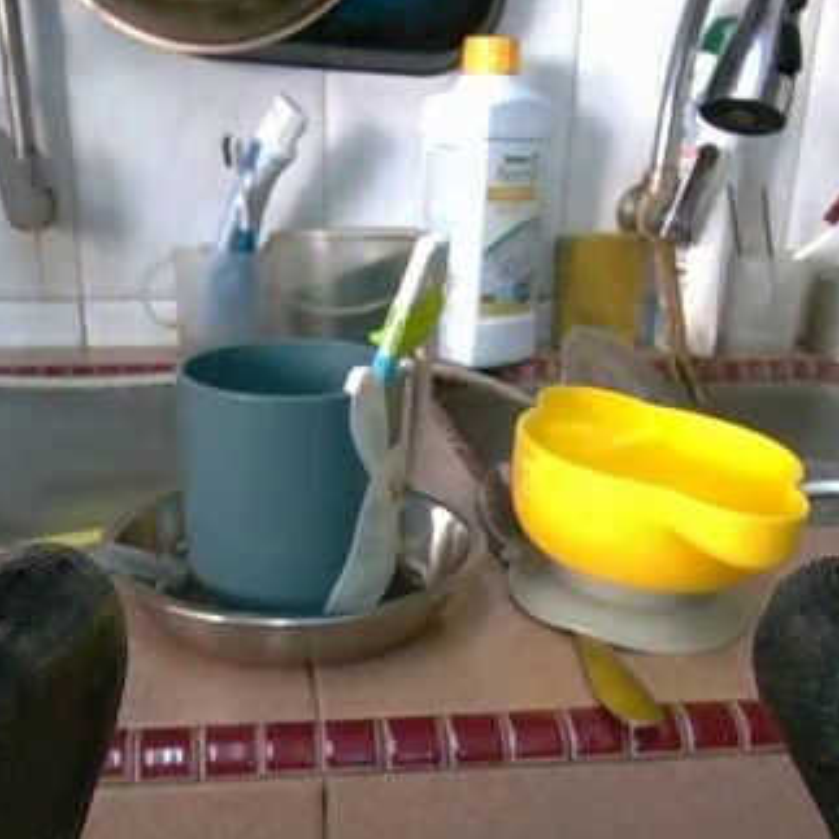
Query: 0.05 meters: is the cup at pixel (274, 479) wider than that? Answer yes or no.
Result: yes
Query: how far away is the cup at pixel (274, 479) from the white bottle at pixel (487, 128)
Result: around 0.456 meters
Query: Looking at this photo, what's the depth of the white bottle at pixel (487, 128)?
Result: around 0.701 meters
